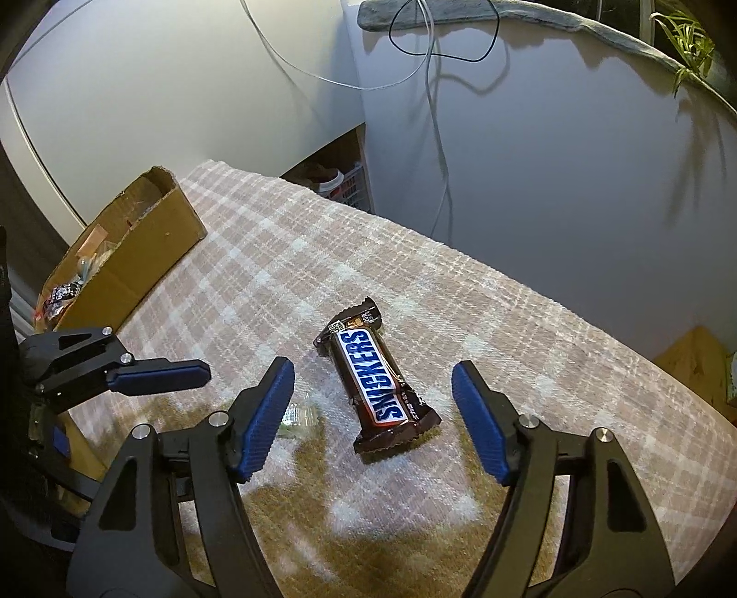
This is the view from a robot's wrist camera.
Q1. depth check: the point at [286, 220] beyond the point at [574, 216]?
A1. no

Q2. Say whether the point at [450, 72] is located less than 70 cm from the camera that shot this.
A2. yes

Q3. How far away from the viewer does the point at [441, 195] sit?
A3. around 65.1 cm

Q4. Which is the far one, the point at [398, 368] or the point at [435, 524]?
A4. the point at [398, 368]

